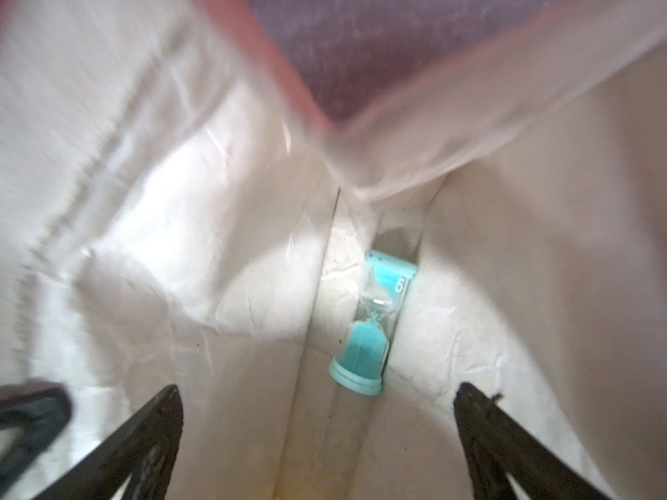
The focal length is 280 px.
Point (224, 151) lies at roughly 120 mm from the camera.
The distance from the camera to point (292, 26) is 310 mm.
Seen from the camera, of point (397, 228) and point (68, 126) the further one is point (397, 228).
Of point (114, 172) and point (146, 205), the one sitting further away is point (146, 205).
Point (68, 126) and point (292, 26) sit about 314 mm from each other.
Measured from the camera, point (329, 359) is 241 mm away.
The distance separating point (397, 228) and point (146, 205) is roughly 189 mm.
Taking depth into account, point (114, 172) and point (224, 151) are 44 mm apart.
